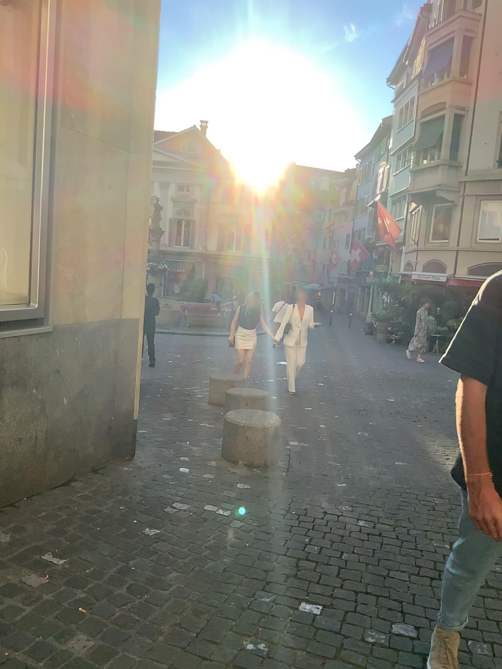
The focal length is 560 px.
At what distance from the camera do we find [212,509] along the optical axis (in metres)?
3.46

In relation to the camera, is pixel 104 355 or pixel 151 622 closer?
pixel 151 622

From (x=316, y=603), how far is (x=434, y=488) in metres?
2.03

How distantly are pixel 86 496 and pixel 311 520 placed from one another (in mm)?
1393

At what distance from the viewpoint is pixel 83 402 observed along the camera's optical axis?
3.80 meters

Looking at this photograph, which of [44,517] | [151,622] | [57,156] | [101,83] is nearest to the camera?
[151,622]

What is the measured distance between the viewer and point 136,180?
4090 mm

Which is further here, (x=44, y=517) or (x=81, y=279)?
(x=81, y=279)

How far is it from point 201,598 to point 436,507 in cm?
206

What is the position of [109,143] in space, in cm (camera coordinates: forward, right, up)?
(372, -94, 123)

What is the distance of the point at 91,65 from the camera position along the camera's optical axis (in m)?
3.49

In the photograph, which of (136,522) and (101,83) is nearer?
(136,522)

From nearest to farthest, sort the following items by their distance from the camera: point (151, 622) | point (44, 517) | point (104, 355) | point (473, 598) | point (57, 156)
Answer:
point (151, 622), point (473, 598), point (44, 517), point (57, 156), point (104, 355)

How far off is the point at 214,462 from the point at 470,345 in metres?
3.00

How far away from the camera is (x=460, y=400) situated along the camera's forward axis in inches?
66.9

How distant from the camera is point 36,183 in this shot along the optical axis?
3289 mm

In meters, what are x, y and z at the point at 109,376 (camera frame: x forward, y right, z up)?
(4.08, -1.03, -0.36)

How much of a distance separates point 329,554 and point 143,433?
2.28 m

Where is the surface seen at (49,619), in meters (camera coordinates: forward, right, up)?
(2.17, -0.78, -1.14)

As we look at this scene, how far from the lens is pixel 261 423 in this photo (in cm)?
461

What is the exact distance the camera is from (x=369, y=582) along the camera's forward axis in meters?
2.75

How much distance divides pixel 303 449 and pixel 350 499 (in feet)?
3.61

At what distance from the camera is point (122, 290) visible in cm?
414
